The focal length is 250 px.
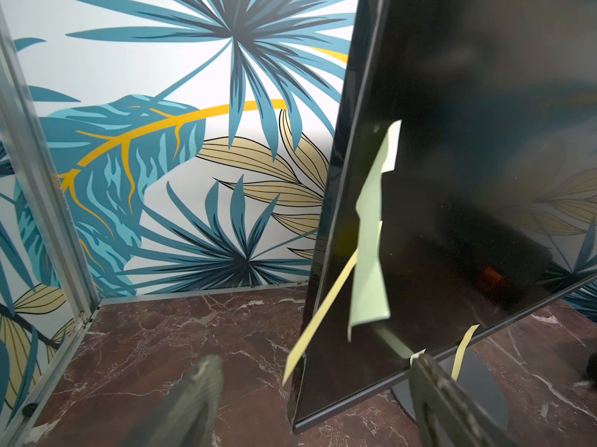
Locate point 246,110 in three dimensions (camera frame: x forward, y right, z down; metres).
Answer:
(0.453, -0.091, -0.188)

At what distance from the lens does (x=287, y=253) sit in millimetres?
603

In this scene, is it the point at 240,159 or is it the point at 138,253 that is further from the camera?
the point at 138,253

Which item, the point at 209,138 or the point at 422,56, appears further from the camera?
the point at 209,138

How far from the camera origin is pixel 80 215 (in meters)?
0.475

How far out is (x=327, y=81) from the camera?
1.506 ft

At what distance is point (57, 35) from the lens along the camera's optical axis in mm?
365

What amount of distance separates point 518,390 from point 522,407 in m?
0.031

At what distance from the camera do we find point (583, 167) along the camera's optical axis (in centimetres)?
17.3

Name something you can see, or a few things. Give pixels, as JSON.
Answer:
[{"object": "lowest yellow note", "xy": [321, 306]}]

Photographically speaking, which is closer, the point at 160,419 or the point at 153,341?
the point at 160,419

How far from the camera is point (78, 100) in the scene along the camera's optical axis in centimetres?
40.1

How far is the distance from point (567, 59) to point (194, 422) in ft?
0.686

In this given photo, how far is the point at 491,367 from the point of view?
0.457 m

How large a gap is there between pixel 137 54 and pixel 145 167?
16.4cm

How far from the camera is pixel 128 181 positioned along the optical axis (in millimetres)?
465

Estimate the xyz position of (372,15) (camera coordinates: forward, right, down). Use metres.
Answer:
(0.073, 0.022, -0.058)

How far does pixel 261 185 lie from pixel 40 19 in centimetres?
36.2
